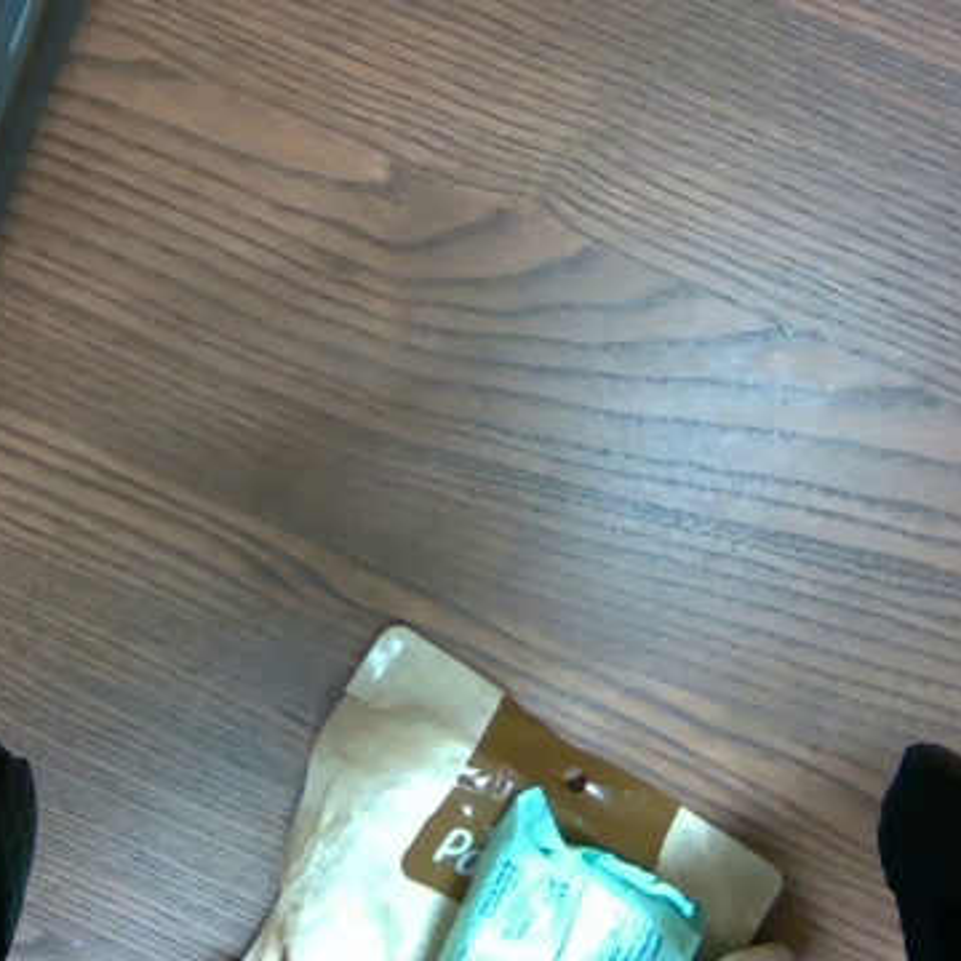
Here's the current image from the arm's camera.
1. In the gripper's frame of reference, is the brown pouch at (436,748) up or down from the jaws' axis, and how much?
11.7 cm down.
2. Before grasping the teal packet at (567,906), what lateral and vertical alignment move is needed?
3.7 cm to the right; 14.6 cm down.
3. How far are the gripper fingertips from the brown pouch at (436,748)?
17.5 cm.
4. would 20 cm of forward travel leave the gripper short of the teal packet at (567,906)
No.
